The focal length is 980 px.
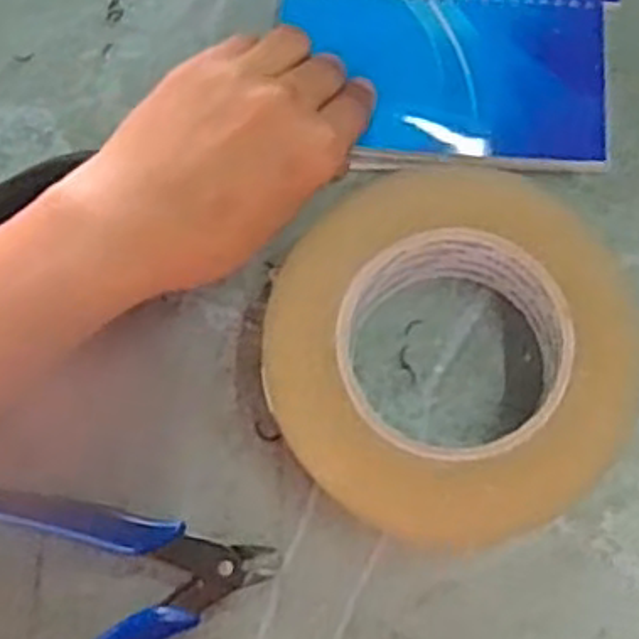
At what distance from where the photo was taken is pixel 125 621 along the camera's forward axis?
0.371 m

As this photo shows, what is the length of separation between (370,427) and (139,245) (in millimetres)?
97

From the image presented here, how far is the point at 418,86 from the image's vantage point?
0.399 meters

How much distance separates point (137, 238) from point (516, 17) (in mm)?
198

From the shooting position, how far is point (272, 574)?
0.373m

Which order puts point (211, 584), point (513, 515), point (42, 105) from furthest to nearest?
point (42, 105), point (211, 584), point (513, 515)

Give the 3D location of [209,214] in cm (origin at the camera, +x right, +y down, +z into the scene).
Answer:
(-3.6, -3.5, 32.4)

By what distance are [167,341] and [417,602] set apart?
0.446 ft

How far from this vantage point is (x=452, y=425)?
38.3 centimetres

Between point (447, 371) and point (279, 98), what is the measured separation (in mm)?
130

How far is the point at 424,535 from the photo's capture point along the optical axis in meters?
0.332

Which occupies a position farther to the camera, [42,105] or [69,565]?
[42,105]

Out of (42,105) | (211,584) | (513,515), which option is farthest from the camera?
(42,105)

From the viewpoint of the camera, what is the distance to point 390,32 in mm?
407

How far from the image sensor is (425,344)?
15.36 inches

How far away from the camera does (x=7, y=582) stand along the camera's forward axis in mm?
380

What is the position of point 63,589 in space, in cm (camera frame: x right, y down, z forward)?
(-9.3, 9.7, 37.8)

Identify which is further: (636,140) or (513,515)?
(636,140)

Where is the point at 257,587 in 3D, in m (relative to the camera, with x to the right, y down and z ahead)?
(-0.022, 0.096, 0.372)

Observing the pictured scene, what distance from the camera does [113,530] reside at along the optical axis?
38.0 cm

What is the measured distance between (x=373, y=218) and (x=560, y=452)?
10.3 cm

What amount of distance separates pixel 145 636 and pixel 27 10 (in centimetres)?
27.7
